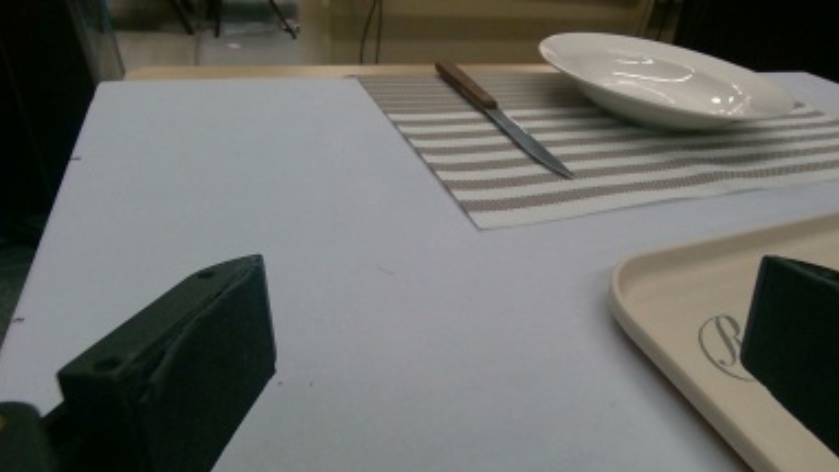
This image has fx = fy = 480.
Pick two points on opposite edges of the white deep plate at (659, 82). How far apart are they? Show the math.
Real size ≈ 18.8 cm
Edge pixels: (542, 56), (781, 115)
Apparent size = √((781 − 542)² + (115 − 56)²) = 246 px
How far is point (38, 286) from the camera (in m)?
0.180
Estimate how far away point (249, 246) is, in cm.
21.1
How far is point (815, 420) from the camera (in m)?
0.080
